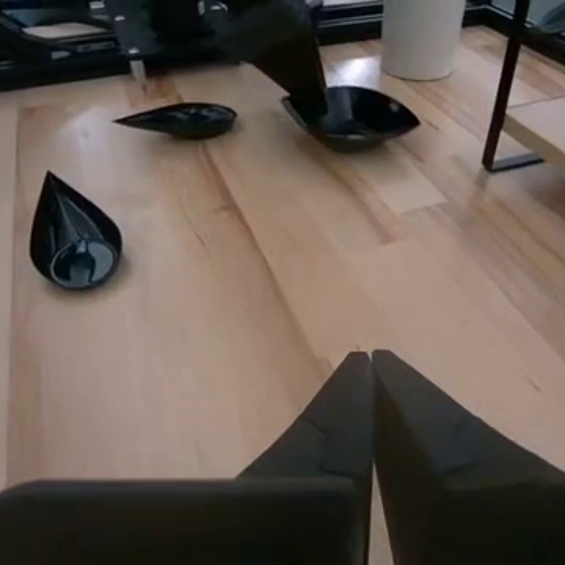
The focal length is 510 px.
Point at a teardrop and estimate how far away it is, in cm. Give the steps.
Pixel: (74, 236)
Edges: (41, 274), (94, 204)
Size in the image = √((94 - 41)² + (274 - 204)²) = 88 px
Physical size ≈ 5.2 cm
Distance = focal length · physical size / size in the image = 510 · 5.2 / 88 = 30.1 cm
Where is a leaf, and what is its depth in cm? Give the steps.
Pixel: (179, 120)
Edges: (113, 120), (234, 120)
Size in the image = 234 - 113 = 121 px
Physical size ≈ 9.2 cm
Distance = focal length · physical size / size in the image = 510 · 9.2 / 121 = 38.8 cm
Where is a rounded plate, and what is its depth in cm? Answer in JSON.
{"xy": [352, 115], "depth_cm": 41.3}
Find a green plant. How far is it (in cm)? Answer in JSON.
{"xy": [422, 36], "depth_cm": 47.1}
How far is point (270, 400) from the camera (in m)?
0.231
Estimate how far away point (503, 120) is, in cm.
35.0
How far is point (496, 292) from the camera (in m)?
0.286
